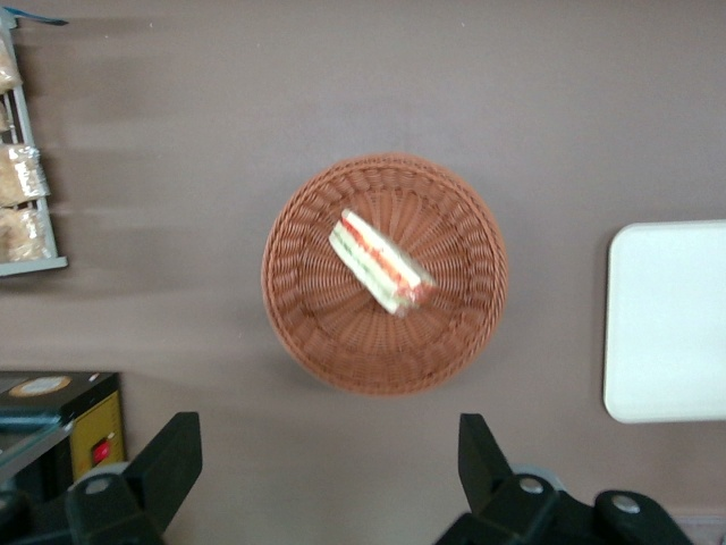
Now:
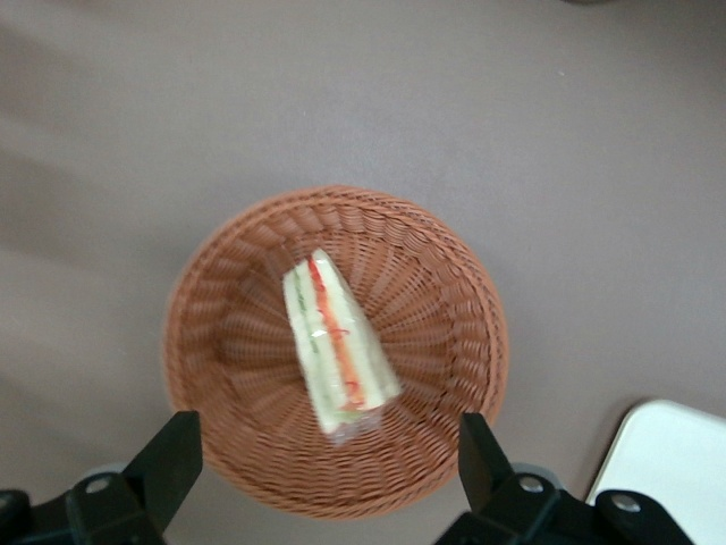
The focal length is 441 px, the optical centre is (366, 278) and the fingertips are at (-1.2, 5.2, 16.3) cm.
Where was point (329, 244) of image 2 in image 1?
[350, 206]
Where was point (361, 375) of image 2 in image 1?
[401, 270]
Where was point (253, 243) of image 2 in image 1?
[300, 223]
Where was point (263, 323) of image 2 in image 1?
[326, 277]
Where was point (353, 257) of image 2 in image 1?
[369, 208]
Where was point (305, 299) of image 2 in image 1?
[348, 243]
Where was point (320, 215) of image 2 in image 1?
[336, 186]
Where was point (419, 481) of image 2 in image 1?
[472, 343]
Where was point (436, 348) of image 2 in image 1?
[450, 248]
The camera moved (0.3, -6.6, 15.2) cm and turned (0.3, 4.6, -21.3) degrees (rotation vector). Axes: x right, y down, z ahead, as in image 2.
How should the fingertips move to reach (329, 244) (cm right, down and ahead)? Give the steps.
Same point in image 1: (350, 206)
Lens distortion: small
With the camera's turn undone = (350, 206) rotated by (-0.3, -4.6, 21.3) degrees = (342, 201)
Parallax in y = 201 - 244 = -43 px
Pixels from centre = 201 - 278 = -77 px
Depth = (focal length * move down - pixels from centre * move ahead) / parallax = (441 * (-6.6) - (-77) * 15.2) / (-43) = (-2910.6 - (-1170.4)) / (-43) = -1740.2 / (-43) = 40.5 cm
Right of the camera = (x - centre x) * depth / focal length = (329 - 366) * 40.5 / 441 = -3.4 cm
Down from the camera = (y - centre y) * depth / focal length = (244 - 278) * 40.5 / 441 = -3.1 cm
From the fingertips = (right, down, depth) - fingertips = (-3.4, -3.1, 40.5) - (-1.2, 5.2, 16.3) = (-2.2, -8.3, 24.2) cm
Between the fingers? no
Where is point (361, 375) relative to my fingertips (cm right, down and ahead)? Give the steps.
Same point in image 1: (401, 270)
Lens distortion: small
With the camera's turn undone = (401, 270) rotated by (-0.3, -4.6, 21.3) degrees = (366, 279)
Parallax in y = 279 - 375 = -96 px
Pixels from centre = 279 - 278 = 1 px
Depth = (focal length * move down - pixels from centre * move ahead) / parallax = (441 * (-6.6) - 1 * 15.2) / (-96) = (-2910.6 - 15.2) / (-96) = -2925.8 / (-96) = 30.5 cm
Right of the camera = (x - centre x) * depth / focal length = (361 - 366) * 30.5 / 441 = -0.3 cm
Down from the camera = (y - centre y) * depth / focal length = (375 - 278) * 30.5 / 441 = 6.7 cm
From the fingertips = (right, down, depth) - fingertips = (-0.3, 6.7, 30.5) - (-1.2, 5.2, 16.3) = (0.9, 1.5, 14.2) cm
Between the fingers? no
